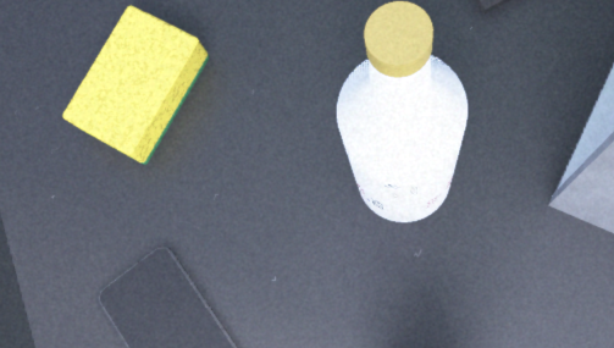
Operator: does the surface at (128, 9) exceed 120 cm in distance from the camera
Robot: no
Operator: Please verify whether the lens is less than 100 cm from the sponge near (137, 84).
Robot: yes
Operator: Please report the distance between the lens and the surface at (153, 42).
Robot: approximately 64.0 cm
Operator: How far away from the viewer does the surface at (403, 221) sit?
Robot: approximately 61.8 cm
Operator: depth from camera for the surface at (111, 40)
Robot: approximately 64.6 cm
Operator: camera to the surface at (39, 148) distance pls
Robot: approximately 67.7 cm
